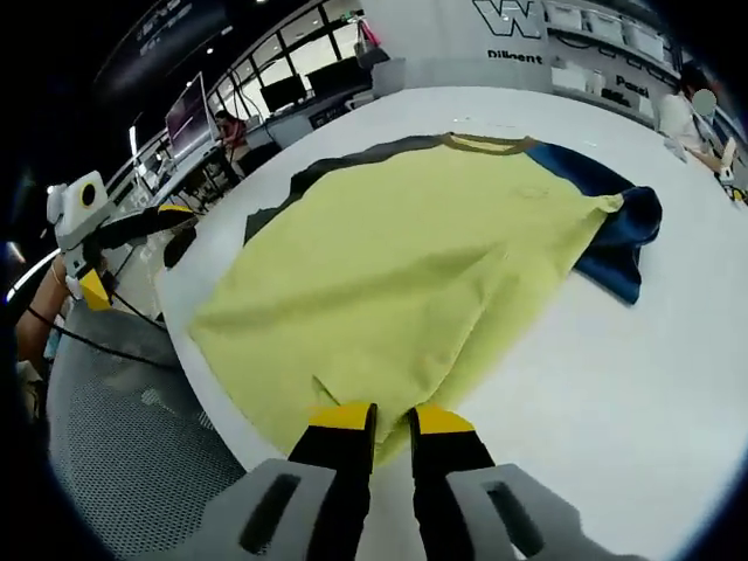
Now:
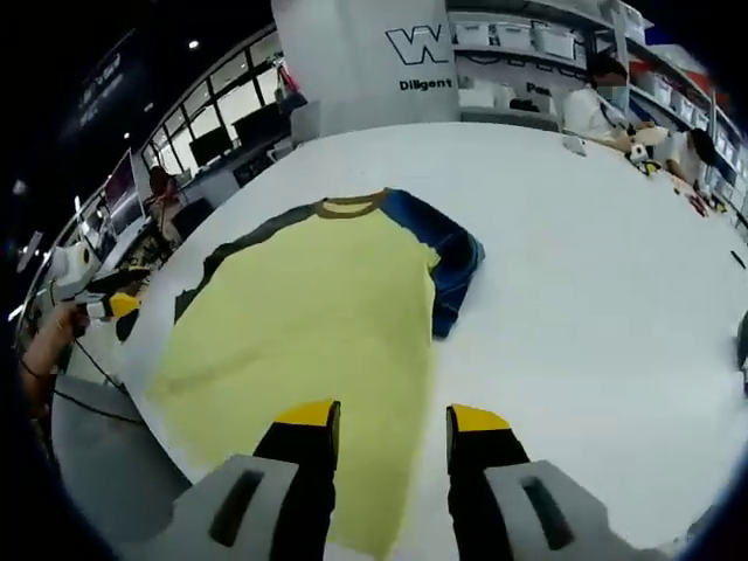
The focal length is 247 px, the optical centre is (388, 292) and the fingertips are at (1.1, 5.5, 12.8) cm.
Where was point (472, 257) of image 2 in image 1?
[659, 216]
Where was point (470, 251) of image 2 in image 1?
[657, 210]
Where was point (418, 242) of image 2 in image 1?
[581, 194]
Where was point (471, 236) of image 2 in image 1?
[655, 198]
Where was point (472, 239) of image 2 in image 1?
[656, 201]
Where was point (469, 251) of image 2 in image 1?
[655, 209]
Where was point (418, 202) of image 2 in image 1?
[578, 156]
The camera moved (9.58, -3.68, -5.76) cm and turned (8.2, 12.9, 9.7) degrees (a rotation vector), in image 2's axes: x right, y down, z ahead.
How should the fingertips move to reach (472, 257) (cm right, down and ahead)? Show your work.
Same point in image 1: (659, 216)
Lens distortion: too large to triangulate
Depth ≈ 20.0 cm
Right of the camera ≈ 7.1 cm
Down from the camera ≈ -3.0 cm
Offset = (right, down, depth) − fingertips = (7.1, -3.0, 20.0) − (1.1, 5.5, 12.8) = (6.0, -8.5, 7.2) cm
Between the fingers? no
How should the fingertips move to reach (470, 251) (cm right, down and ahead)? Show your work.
Same point in image 1: (657, 210)
Lens distortion: too large to triangulate
Depth ≈ 20.0 cm
Right of the camera ≈ 7.0 cm
Down from the camera ≈ -3.5 cm
Offset = (right, down, depth) − fingertips = (7.0, -3.5, 20.0) − (1.1, 5.5, 12.8) = (5.9, -9.0, 7.2) cm
Between the fingers? no
